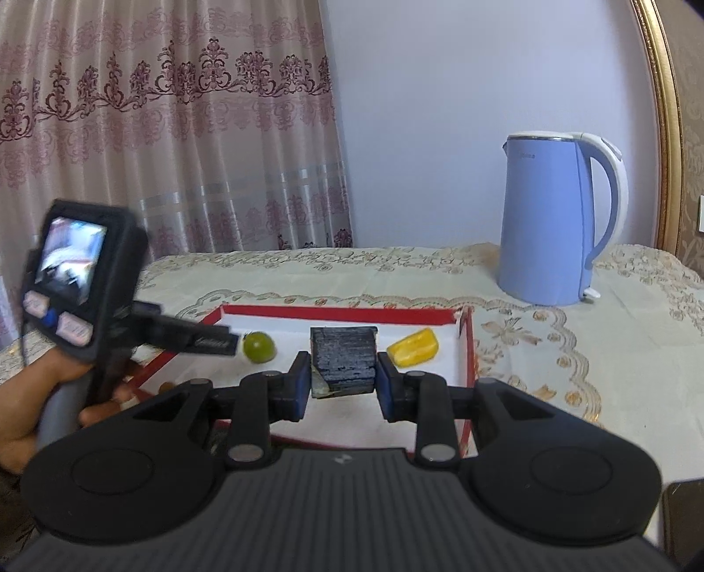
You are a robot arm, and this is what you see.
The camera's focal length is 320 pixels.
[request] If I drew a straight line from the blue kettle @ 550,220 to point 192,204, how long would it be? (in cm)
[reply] 109 centimeters
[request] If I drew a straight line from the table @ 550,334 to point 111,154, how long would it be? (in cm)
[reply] 117 centimeters
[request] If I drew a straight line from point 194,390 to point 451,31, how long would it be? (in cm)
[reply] 131 centimeters
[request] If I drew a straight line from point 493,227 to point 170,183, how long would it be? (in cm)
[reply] 115 centimeters
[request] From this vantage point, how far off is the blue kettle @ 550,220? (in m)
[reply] 0.36 meters
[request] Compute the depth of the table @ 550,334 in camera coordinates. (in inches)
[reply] 13 inches
